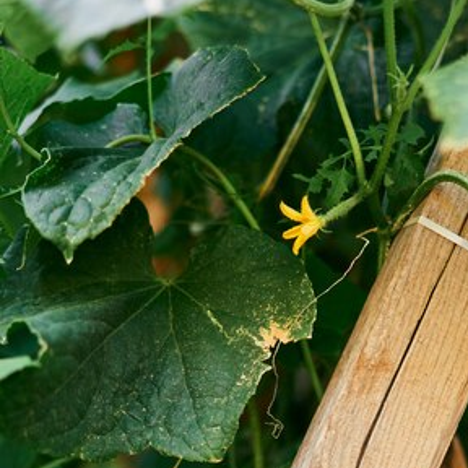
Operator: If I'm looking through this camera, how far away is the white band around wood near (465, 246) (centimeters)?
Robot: About 93.3 cm.
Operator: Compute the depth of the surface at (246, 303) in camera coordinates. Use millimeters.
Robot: About 929 mm.
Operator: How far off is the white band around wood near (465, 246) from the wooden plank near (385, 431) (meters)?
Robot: About 0.121 m.
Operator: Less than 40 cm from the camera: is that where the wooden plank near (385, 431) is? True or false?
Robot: False.
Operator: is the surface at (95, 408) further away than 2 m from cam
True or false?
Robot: False.
